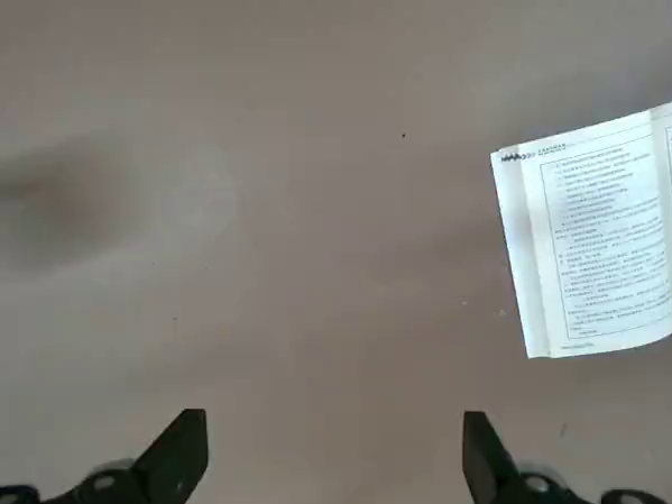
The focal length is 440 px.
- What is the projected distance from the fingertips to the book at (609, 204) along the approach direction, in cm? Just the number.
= 29.4
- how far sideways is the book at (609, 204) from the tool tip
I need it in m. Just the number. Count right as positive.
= 0.252
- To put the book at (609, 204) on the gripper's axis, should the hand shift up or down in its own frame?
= up
